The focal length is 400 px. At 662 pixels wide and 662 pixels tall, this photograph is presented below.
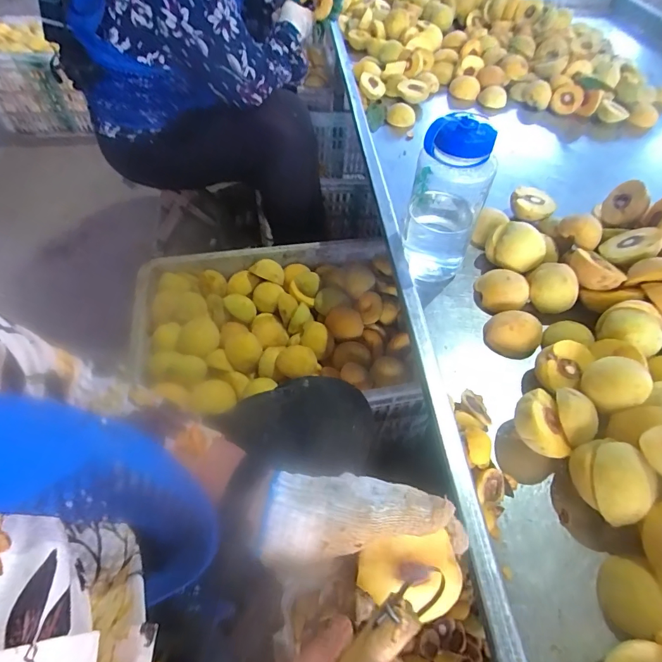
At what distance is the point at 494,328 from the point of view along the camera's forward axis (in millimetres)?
506

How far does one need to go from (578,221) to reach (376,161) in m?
0.33

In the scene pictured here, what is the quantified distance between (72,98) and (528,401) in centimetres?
183.6

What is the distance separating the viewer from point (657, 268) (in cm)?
51.0

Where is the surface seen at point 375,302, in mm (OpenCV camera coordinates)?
(86, -56, 772)

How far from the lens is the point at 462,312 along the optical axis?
553 millimetres

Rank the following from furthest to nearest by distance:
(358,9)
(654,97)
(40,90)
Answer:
(40,90) → (358,9) → (654,97)

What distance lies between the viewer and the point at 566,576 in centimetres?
36.4

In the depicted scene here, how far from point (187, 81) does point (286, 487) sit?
2.626 ft

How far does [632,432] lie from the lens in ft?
1.32

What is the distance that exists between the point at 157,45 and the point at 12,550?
82.6 centimetres

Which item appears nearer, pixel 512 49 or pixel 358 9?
pixel 512 49

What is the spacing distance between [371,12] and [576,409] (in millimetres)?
1239

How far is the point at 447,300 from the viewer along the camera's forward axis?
0.56 meters

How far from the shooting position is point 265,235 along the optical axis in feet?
3.69

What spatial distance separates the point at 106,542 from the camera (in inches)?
9.93

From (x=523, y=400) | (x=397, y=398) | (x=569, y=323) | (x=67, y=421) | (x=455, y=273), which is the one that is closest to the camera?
(x=67, y=421)

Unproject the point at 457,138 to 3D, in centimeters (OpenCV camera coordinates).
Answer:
(13.7, -20.8, 43.4)

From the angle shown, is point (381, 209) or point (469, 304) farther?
point (381, 209)

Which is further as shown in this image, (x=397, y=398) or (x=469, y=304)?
(x=397, y=398)

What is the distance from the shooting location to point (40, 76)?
55.19 inches

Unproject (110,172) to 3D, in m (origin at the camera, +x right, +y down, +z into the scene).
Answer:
(-0.836, -0.601, 1.518)

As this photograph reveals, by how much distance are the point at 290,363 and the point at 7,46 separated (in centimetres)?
169.9
